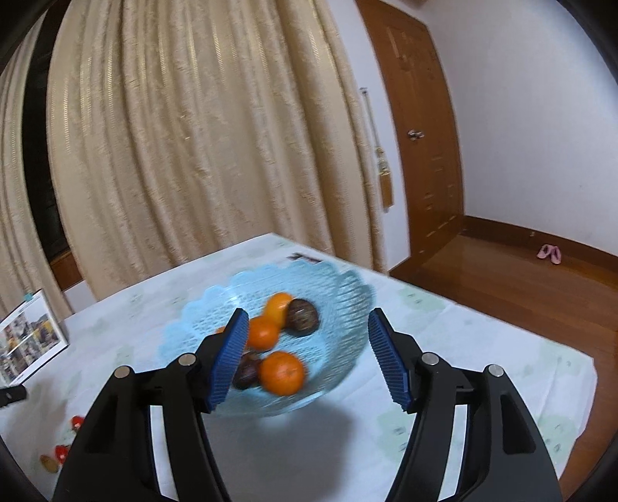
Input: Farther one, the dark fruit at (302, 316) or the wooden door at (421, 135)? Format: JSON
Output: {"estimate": "wooden door"}
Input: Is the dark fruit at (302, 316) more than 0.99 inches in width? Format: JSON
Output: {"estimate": true}
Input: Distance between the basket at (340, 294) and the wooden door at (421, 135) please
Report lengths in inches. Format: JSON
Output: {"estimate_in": 58.7}
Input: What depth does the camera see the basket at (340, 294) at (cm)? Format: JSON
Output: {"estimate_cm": 25.4}
